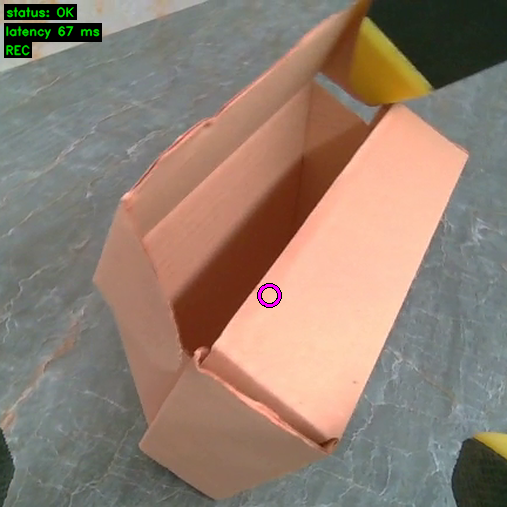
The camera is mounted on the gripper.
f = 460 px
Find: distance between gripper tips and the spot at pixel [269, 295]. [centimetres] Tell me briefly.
The distance separating the spot at pixel [269, 295] from the fingertips is 4.6cm.
